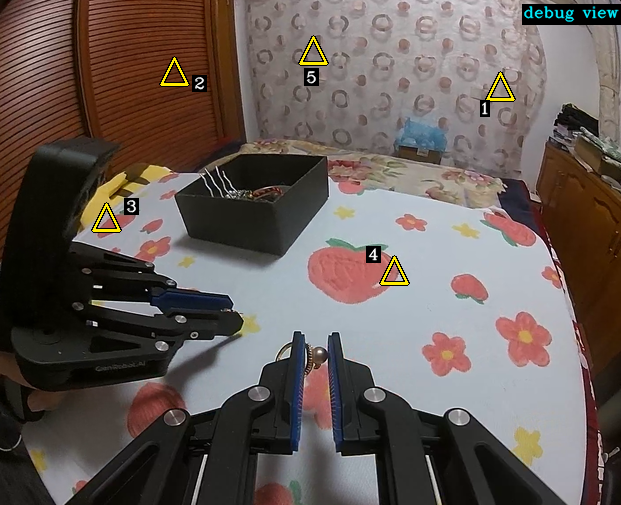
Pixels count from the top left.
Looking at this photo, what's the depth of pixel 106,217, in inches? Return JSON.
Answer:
{"estimate_in": 15.4}
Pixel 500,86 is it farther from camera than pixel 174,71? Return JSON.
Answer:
{"estimate": true}
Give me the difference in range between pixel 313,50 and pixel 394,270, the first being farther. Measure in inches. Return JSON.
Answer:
{"estimate_in": 57.6}
